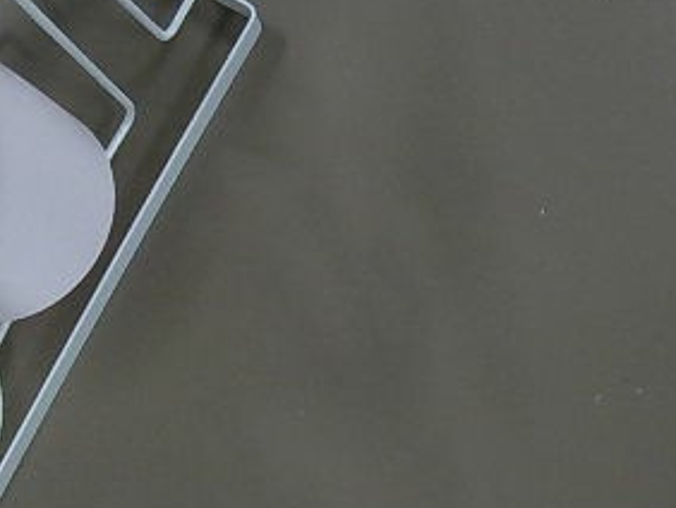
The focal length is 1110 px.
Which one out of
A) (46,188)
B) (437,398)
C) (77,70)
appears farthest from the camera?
(77,70)

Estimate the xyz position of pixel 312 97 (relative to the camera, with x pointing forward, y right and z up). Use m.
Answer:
(0.441, -0.010, 0.061)

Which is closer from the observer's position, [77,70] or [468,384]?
[468,384]

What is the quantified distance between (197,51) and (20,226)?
147 mm

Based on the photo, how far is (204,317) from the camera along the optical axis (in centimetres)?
42.9

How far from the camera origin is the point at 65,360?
42.9 centimetres

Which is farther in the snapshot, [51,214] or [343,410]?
[343,410]

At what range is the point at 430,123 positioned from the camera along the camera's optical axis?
0.43 meters

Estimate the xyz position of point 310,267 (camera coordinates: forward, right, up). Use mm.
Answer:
(429, -11, -5)

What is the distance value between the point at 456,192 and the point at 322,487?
123mm

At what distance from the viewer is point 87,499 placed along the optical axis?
42.0 cm

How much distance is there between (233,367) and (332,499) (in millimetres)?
63

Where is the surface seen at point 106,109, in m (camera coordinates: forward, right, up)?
(0.445, -0.091, 0.056)

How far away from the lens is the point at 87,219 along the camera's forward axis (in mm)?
350

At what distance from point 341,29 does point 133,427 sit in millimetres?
174

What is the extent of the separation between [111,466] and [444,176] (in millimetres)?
169

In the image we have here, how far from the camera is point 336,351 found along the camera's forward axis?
1.388ft

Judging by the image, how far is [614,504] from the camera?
40.6 cm

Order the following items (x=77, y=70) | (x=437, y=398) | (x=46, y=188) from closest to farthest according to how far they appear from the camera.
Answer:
(x=46, y=188) → (x=437, y=398) → (x=77, y=70)

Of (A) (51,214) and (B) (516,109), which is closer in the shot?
(A) (51,214)

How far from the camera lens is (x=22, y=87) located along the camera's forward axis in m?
0.33

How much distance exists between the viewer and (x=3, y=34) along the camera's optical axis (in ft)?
1.48
